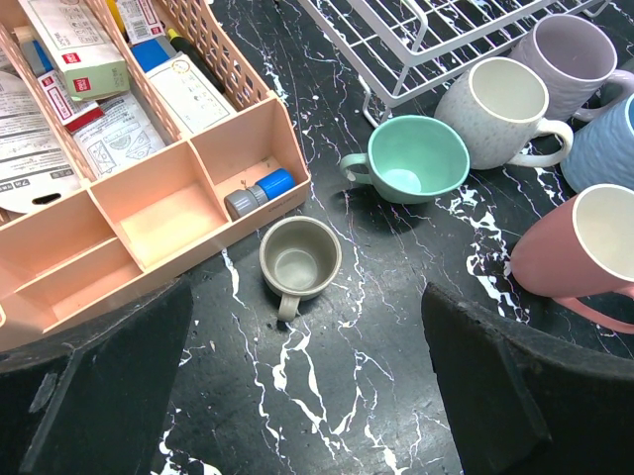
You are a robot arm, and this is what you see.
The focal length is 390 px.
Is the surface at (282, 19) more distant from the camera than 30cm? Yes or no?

Yes.

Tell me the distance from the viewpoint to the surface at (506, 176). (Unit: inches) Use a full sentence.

The distance between the lens and the surface at (506, 176) is 17in.

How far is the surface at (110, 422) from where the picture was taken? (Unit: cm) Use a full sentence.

From the viewpoint of this photo, the surface at (110, 422) is 9cm away.

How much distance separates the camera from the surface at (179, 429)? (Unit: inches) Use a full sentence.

From the lens, the surface at (179, 429) is about 12in away.

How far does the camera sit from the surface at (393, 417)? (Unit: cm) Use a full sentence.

The camera is separated from the surface at (393, 417) by 33cm.

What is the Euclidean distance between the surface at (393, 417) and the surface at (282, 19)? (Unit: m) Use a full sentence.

Between the surface at (393, 417) and the surface at (282, 19), the distance is 0.46m.

